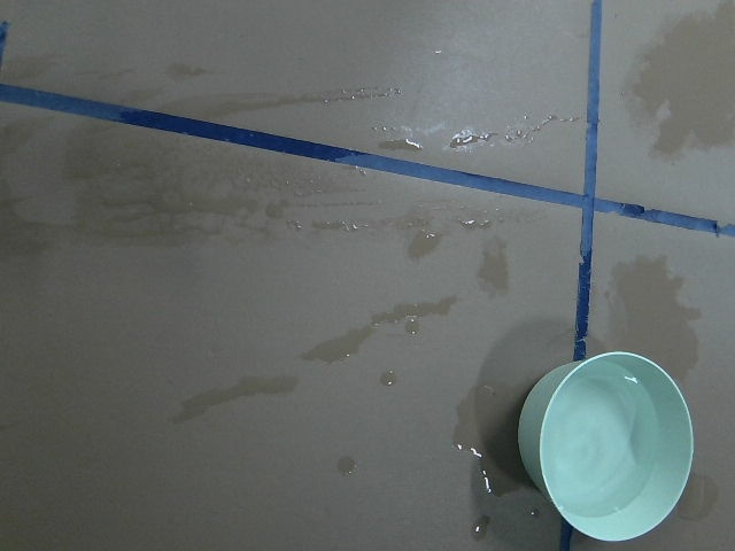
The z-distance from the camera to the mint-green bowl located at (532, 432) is 0.35 metres.
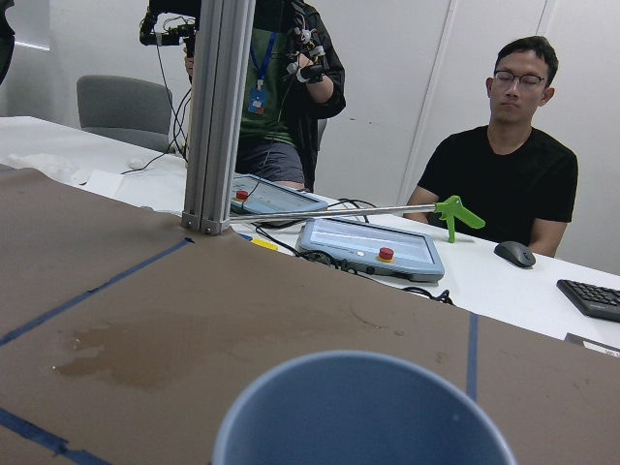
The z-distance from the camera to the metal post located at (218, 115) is 0.60 metres.
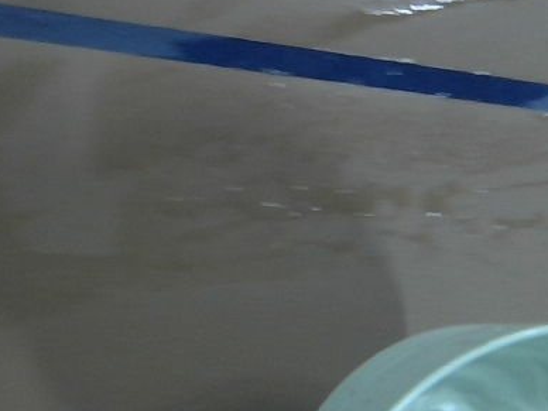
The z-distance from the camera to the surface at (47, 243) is 0.20 metres.
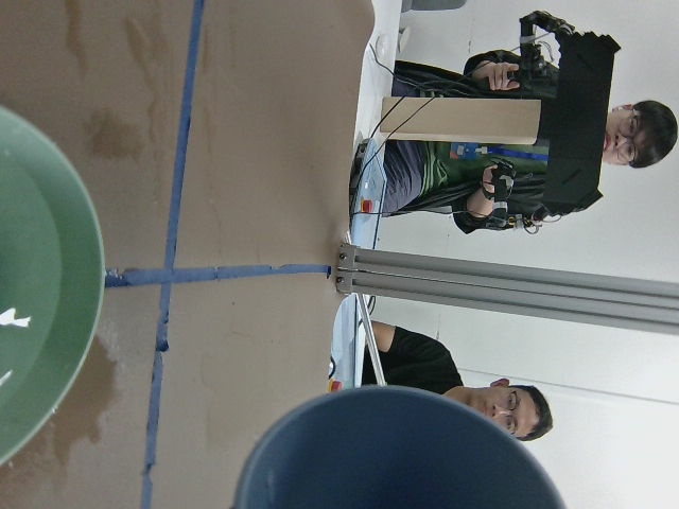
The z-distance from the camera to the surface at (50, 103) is 0.22 metres.
